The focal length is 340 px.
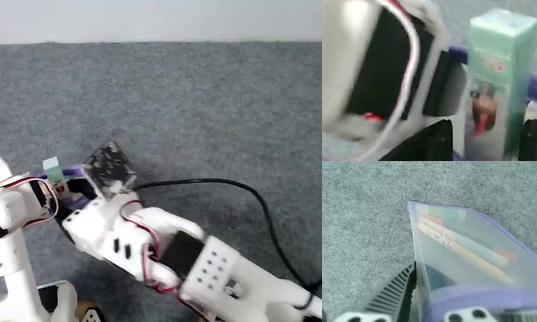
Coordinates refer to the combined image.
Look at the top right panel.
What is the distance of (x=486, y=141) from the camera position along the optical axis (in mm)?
120

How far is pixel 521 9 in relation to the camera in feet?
1.303

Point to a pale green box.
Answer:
(499, 87)

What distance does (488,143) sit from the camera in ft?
0.394

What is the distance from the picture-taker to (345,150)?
0.348 metres

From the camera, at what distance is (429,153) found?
0.108 m

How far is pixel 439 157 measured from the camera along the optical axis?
11.7 centimetres

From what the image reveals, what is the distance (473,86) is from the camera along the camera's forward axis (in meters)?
0.114

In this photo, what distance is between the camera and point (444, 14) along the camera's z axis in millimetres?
433
